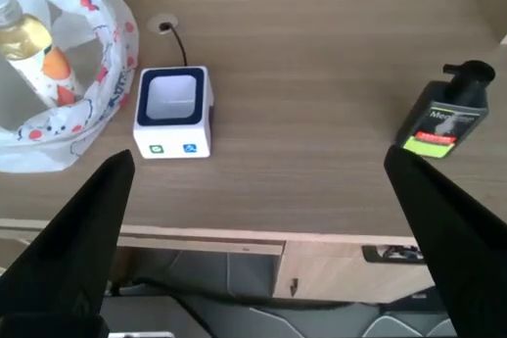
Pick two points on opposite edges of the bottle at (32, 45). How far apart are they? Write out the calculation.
Physical size ≈ 5.9 cm
Edge pixels: (11, 64), (48, 32)
Apparent size = sqrt((48 - 11)^2 + (64 - 32)^2) = 49 px
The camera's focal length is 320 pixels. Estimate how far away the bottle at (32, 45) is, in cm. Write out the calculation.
Distance = focal length * physical size / apparent size = 320 * 5.9 / 49 = 38.5 cm
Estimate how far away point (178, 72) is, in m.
0.433
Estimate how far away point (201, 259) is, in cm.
109.0
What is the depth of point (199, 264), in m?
1.076
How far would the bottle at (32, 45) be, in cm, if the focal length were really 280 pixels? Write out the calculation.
Distance = focal length * physical size / apparent size = 280 * 5.9 / 49 = 33.7 cm
